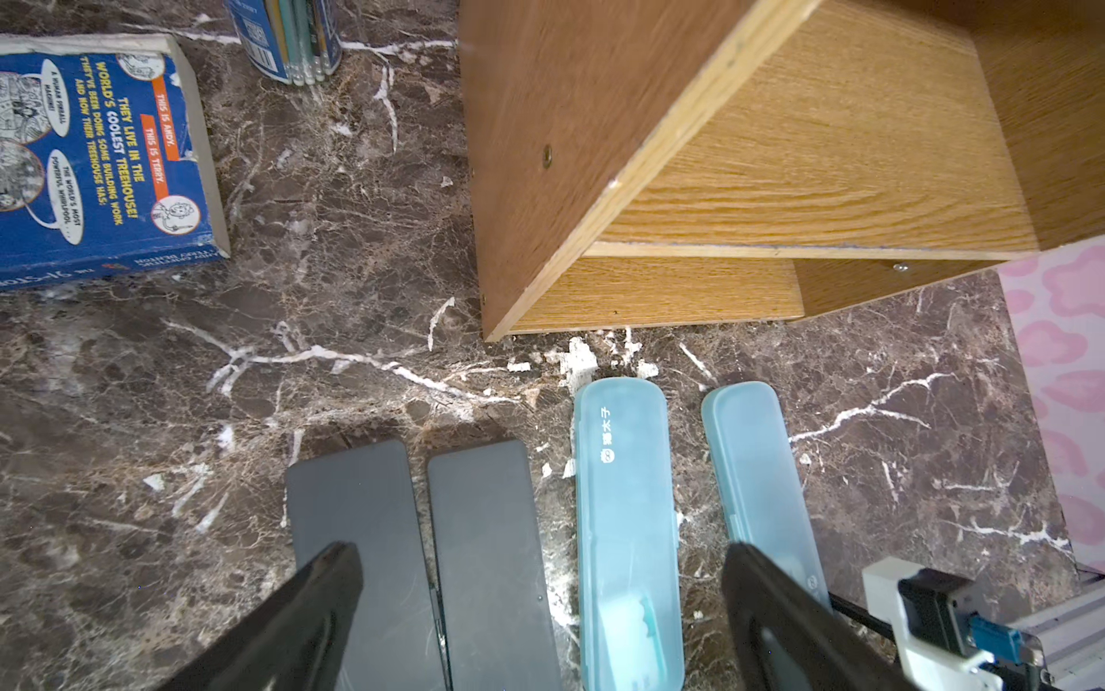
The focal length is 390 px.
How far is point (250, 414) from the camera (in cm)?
24.5
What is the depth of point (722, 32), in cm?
7.0
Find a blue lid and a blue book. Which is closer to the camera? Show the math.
Blue lid: at (631, 622), depth ≈ 27.4 cm
Blue book: at (109, 190), depth ≈ 22.1 cm
Comparison: 22.1 < 27.4
Closer to the camera: blue book
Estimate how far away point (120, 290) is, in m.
0.236
